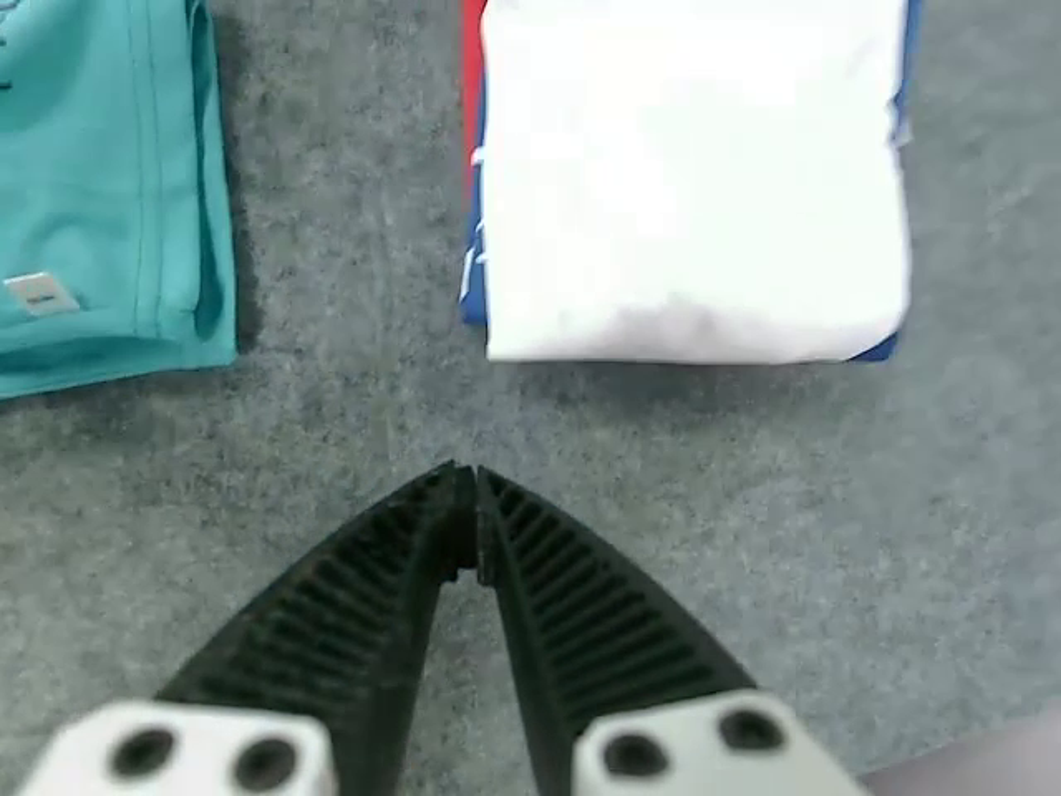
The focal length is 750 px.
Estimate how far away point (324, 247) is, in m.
0.28
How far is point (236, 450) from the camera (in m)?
0.27
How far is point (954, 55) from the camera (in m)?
0.39
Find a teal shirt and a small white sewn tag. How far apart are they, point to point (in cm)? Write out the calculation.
Teal shirt: pixel (111, 150), depth: about 25.8 cm
Small white sewn tag: pixel (42, 294), depth: about 24.3 cm
Gap across the image: about 5.3 cm
Depth gap = 25.8 - 24.3 = 1.5 cm
Straight-line distance = sqrt(gap across the image^2 + depth gap^2) = sqrt(5.3^2 + 1.5^2) = 5.5 cm
